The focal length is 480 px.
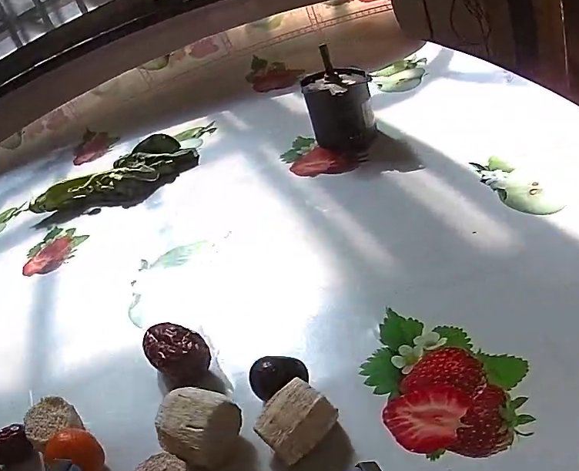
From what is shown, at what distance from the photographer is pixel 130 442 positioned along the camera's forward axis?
213 mm

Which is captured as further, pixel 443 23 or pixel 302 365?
pixel 443 23

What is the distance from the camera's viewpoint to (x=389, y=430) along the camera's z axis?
7.42 inches

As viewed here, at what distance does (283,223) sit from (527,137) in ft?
0.668

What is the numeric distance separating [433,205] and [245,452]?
20.6cm

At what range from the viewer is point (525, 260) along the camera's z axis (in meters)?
0.253

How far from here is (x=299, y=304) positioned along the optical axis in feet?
0.872

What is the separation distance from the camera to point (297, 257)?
303 mm

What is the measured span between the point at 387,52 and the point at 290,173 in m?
0.323

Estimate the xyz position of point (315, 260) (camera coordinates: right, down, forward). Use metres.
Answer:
(0.016, 0.015, 0.297)

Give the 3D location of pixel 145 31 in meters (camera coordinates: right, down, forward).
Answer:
(-0.357, -0.566, 1.156)

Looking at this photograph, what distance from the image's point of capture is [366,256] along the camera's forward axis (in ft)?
0.945

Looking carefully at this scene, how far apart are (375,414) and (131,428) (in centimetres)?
12.5

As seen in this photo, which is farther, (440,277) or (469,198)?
(469,198)

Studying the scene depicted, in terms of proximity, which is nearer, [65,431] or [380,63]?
[65,431]

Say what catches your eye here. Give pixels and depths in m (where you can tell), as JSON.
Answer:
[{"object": "round table", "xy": [567, 242], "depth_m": 0.254}, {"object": "beige cylinders", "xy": [199, 416], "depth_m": 0.182}, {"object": "black cup", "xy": [337, 109], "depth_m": 0.392}, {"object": "orange", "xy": [75, 455]}]

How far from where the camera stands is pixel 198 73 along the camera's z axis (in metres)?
0.630

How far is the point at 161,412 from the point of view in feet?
0.626
